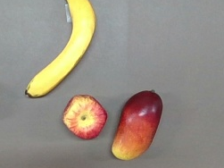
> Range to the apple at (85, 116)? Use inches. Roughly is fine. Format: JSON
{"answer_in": 21}
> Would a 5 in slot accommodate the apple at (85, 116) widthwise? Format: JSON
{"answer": true}
